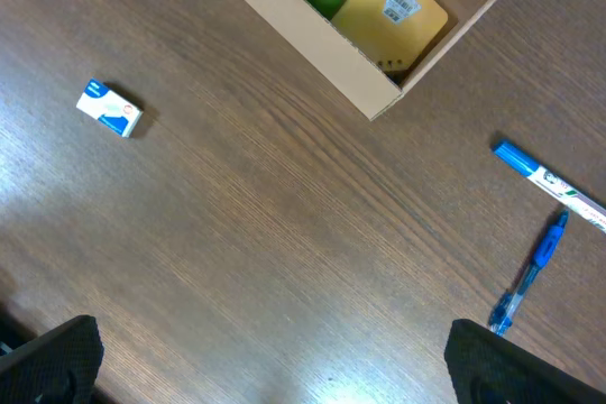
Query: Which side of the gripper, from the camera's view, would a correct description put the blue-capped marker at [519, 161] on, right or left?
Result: Right
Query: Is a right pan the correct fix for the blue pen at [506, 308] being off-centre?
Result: Yes
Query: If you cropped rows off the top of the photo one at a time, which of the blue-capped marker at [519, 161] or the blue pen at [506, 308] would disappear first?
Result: The blue-capped marker
